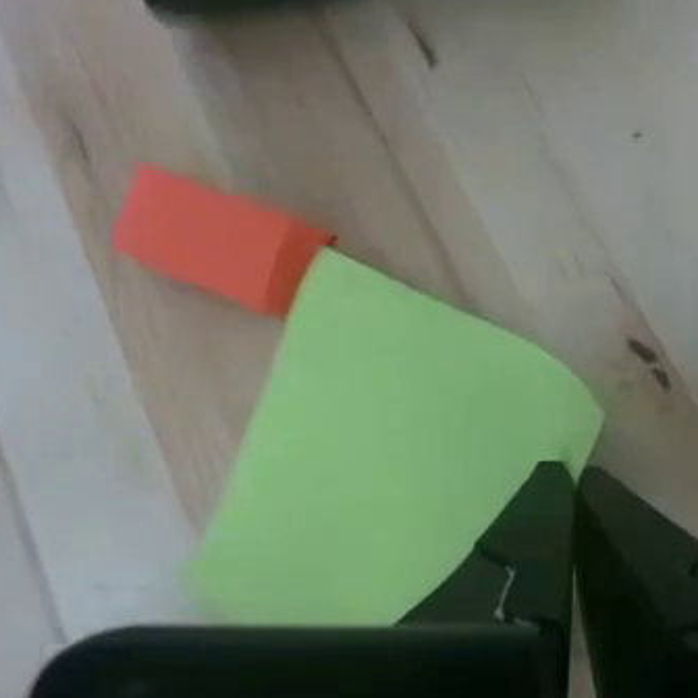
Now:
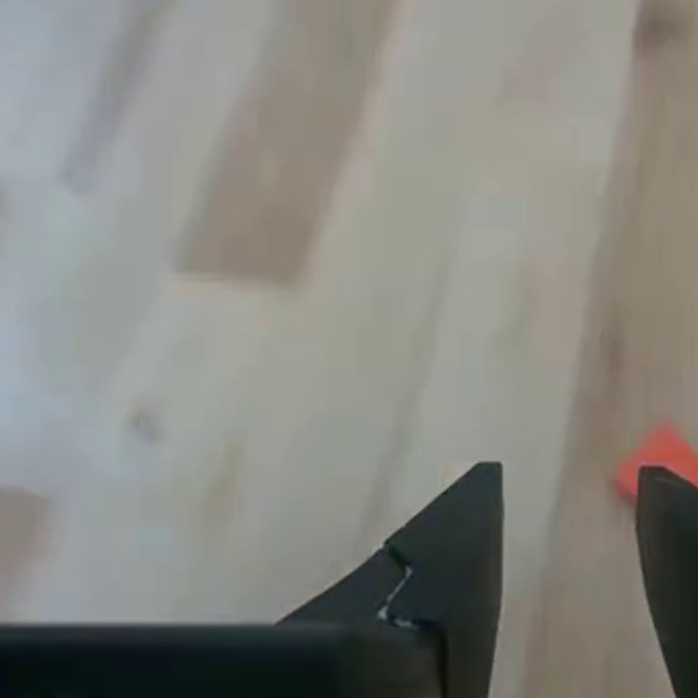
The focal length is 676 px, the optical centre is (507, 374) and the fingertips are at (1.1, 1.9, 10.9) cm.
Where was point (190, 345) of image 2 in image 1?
out of view
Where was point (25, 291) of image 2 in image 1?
out of view
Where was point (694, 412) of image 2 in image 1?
[166, 123]
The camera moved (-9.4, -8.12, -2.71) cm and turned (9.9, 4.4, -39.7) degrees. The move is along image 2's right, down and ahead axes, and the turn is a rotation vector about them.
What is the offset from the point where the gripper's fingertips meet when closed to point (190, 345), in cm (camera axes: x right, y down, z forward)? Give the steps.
Same point in image 1: out of view, so can't triangulate
Estimated depth ≈ 20.5 cm
Right of the camera = (x − centre x) × depth / focal length = (190 − 507) × 20.5 / 676 = -9.6 cm
Down from the camera = (y − centre y) × depth / focal length = (345 − 374) × 20.5 / 676 = -0.9 cm
Offset = (right, down, depth) − fingertips = (-9.6, -0.9, 20.5) − (1.1, 1.9, 10.9) = (-10.7, -2.8, 9.6) cm
Between the fingers? no
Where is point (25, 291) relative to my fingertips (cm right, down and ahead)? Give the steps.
Same point in image 1: out of view, so can't triangulate
Estimated depth ≈ 21.8 cm
Right of the camera ≈ -15.7 cm
Down from the camera ≈ -2.7 cm
Offset = (right, down, depth) − fingertips = (-15.7, -2.7, 21.8) − (1.1, 1.9, 10.9) = (-16.8, -4.6, 10.9) cm
Between the fingers? no
